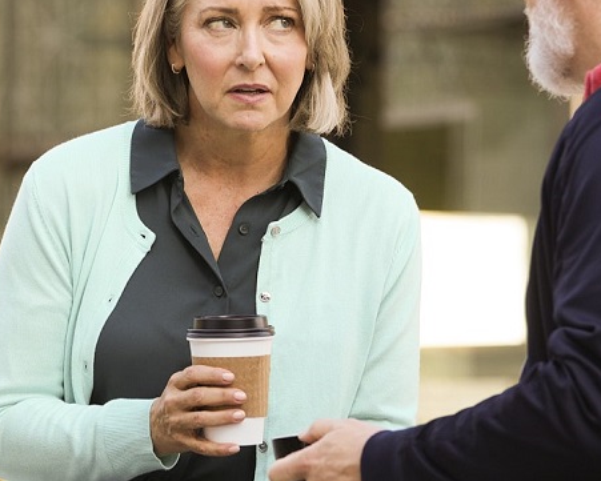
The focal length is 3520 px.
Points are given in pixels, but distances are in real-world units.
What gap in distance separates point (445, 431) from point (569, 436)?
253 millimetres

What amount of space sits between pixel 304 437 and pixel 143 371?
882mm

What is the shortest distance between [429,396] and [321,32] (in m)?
9.03

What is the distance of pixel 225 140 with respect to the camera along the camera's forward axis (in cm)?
591

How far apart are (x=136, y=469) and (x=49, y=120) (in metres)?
12.1

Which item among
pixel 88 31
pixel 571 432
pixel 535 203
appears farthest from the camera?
pixel 88 31

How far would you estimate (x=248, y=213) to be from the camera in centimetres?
584

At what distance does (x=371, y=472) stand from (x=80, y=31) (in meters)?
12.8

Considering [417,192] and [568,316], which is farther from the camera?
[417,192]

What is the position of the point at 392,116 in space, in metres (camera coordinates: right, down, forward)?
(0.39, -0.53, 15.12)

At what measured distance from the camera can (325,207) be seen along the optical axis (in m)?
5.92

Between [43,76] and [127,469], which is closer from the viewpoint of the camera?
[127,469]

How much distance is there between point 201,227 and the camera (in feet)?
19.0

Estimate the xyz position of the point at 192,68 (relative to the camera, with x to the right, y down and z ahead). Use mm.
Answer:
(-177, -282, 5774)

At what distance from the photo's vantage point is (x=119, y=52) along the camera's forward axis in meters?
16.9

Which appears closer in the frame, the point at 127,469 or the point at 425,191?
the point at 127,469

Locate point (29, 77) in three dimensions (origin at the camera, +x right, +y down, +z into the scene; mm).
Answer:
(-1338, -804, 17461)

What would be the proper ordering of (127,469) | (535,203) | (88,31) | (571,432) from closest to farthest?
(571,432) < (127,469) < (535,203) < (88,31)

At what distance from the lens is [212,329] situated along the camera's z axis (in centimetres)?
484

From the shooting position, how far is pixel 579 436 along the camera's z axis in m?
4.08

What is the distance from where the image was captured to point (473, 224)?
1477cm

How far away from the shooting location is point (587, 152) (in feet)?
13.8

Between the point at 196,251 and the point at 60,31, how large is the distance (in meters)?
11.7
